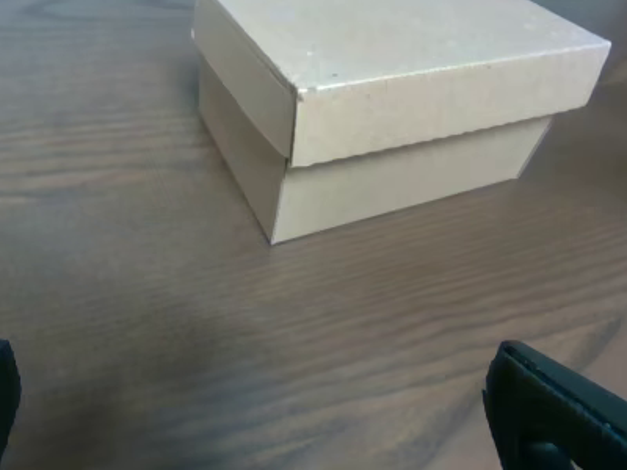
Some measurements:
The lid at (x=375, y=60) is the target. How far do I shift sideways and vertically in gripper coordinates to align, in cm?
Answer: Right by 6.0 centimetres and up by 2.1 centimetres
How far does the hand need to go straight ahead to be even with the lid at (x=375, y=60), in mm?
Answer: 172 millimetres
